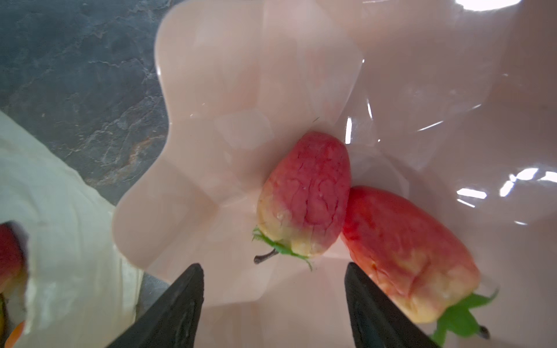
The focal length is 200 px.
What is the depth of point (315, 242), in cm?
10.7
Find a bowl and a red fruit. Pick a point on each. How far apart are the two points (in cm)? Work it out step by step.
Bowl: at (449, 102), depth ≈ 10.6 cm
Red fruit: at (302, 203), depth ≈ 10.7 cm
Offset across the image ≈ 9.5 cm
Depth offset = 10.7 − 10.6 = 0.1 cm
Total distance = √(offset across the image² + depth offset²) = √(9.5² + 0.1²) = 9.5 cm
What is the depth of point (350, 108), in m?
0.122
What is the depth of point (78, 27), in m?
0.168
